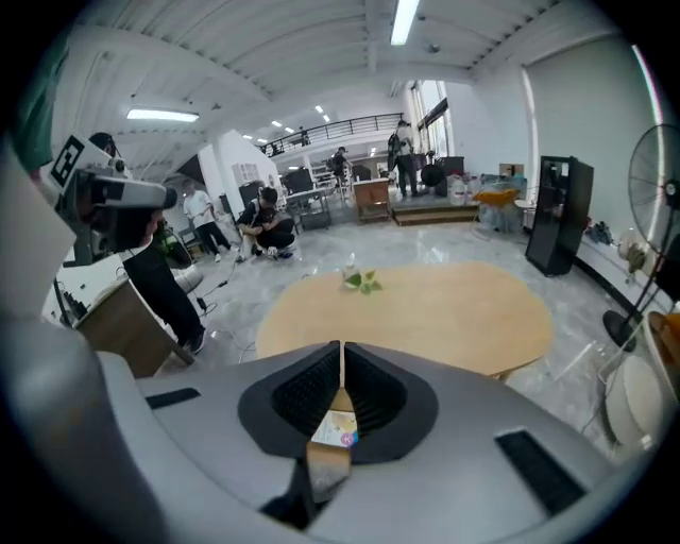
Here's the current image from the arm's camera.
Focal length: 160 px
Prompt: Which is the far one, the point at (463, 290) or the point at (419, 200)?
Response: point at (419, 200)

Prompt: Looking at this photo, what's the depth of the point at (333, 250)? I need it in meters. Number only.
Response: 2.16

Prompt: Find the real distance, not the image one, between the point at (419, 200) and the point at (463, 290). I need it in meters. Number only.
Response: 3.16

Prompt: So how far away from us is the point at (485, 270) in this picture? I need it in meters. Number only.
Response: 0.52

Prompt: How much deeper does the point at (214, 302) sit in the image than the point at (282, 305)? I need it in meters. Number only.
Response: 0.98

